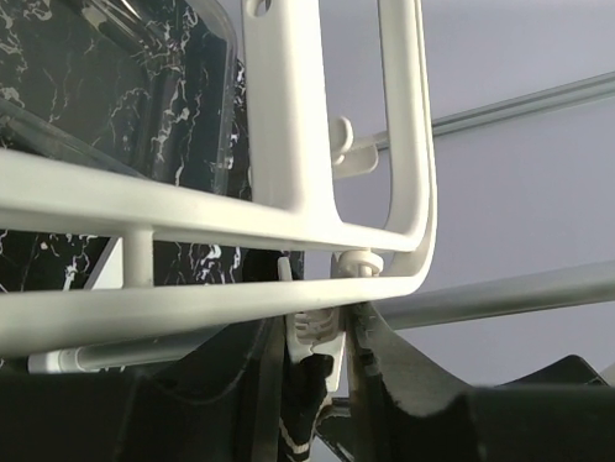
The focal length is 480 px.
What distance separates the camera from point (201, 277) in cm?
66.7

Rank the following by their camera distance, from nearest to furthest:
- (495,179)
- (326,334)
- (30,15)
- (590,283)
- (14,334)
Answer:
(14,334) < (326,334) < (590,283) < (30,15) < (495,179)

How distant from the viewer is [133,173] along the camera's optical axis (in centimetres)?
59.0

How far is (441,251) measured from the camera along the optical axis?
2.901 ft

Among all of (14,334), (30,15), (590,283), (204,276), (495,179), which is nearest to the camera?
(14,334)

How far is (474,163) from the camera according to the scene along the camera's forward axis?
908 mm

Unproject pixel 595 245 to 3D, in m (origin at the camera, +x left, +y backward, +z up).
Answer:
(-0.470, -0.763, -0.023)

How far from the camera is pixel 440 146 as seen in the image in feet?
3.14

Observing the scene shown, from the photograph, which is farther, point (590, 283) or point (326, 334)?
point (590, 283)

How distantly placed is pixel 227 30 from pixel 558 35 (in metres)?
0.53

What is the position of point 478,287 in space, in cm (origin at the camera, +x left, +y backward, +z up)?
(-9.7, -26.8, -3.2)

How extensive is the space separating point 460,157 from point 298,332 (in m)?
0.85

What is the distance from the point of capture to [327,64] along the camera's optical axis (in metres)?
0.85

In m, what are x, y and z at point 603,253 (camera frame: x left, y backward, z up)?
(-0.477, -0.753, -0.037)

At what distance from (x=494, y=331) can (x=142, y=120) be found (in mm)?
616

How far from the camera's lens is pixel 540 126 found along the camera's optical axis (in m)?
0.87

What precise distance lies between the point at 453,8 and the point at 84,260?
62.4cm

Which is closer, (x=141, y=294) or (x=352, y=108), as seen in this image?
(x=141, y=294)

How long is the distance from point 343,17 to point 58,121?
453 millimetres

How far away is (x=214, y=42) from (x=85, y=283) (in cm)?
46.7

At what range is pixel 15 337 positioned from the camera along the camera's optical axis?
67 mm

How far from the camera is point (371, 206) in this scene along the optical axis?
0.98 meters

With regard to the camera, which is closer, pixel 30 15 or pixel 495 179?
pixel 30 15
